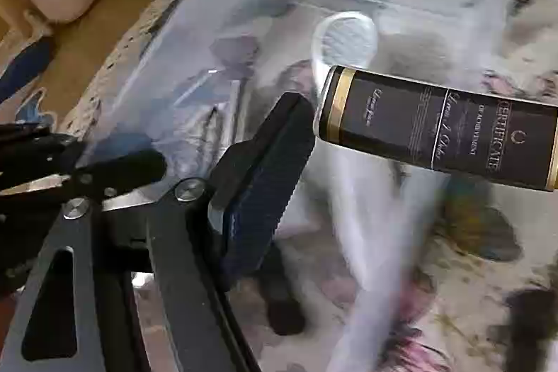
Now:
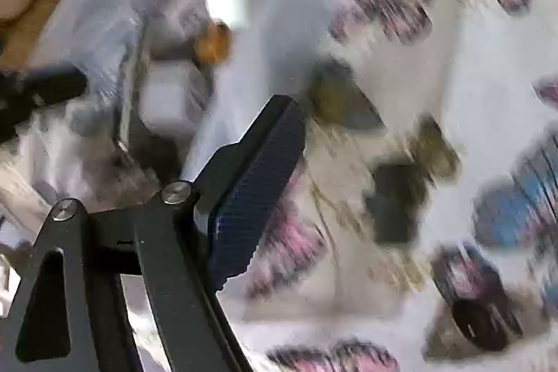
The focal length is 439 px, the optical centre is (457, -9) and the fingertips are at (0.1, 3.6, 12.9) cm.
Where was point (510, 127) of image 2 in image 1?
out of view
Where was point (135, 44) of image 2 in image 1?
[226, 109]
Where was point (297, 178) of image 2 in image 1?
[424, 302]
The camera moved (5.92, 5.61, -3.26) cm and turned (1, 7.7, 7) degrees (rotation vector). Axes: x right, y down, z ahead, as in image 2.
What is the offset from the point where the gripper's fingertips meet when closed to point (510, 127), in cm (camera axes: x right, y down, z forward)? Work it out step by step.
In image 1: out of view, so can't triangulate
Depth ≈ 21.3 cm
Right of the camera ≈ 2.7 cm
Down from the camera ≈ 6.9 cm
Offset = (right, down, depth) − fingertips = (2.7, 6.9, 21.3) − (0.1, 3.6, 12.9) = (2.6, 3.3, 8.4) cm
Is that point where the fingertips would close? no
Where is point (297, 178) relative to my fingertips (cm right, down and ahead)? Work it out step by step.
In image 1: (424, 302)
Lens distortion: too large to triangulate
Depth ≈ 19.4 cm
Right of the camera ≈ -8.0 cm
Down from the camera ≈ 9.3 cm
Offset = (right, down, depth) − fingertips = (-8.0, 9.3, 19.4) − (0.1, 3.6, 12.9) = (-8.1, 5.7, 6.5) cm
Is that point where the fingertips would close? no
